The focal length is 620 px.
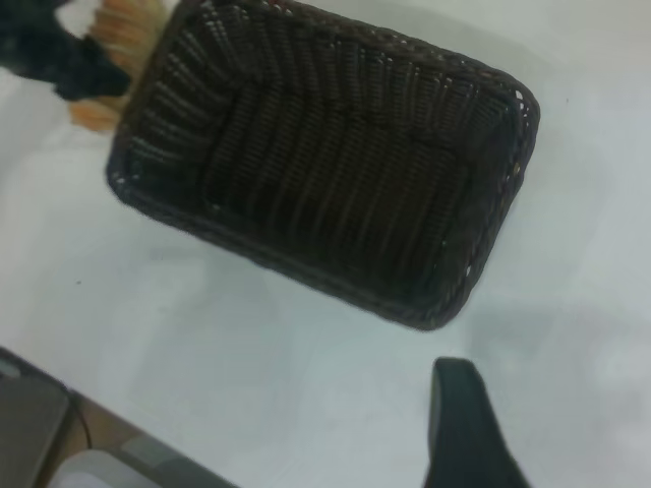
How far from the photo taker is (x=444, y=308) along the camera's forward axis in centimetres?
43.0

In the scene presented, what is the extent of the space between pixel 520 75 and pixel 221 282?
1.063 ft

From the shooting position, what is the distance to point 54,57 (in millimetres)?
485

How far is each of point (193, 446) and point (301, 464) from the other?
0.328 feet

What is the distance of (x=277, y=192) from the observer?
569 millimetres

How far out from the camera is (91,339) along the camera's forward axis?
0.59 m

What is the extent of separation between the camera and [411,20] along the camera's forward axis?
1.869ft

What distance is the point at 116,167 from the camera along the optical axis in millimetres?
485

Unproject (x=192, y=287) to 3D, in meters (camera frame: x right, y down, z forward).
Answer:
(-0.119, 0.036, 0.579)

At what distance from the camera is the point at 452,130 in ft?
1.70

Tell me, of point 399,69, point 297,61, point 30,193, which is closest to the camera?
point 399,69

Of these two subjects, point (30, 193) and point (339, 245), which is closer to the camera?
point (339, 245)

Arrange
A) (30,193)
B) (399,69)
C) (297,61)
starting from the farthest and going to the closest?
(30,193) → (297,61) → (399,69)

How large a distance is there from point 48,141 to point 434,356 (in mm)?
434

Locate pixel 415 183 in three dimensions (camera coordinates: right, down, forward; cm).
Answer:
(8.3, -5.8, 54.0)

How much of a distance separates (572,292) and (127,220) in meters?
0.41

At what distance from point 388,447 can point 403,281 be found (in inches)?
5.57

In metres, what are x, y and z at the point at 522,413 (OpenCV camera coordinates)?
(0.165, 0.134, 0.508)

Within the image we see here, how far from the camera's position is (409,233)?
538 millimetres

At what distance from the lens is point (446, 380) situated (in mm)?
114

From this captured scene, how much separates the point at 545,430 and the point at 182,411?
31.3cm

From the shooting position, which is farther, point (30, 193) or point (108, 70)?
point (30, 193)

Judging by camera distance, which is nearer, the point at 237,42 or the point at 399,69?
the point at 399,69
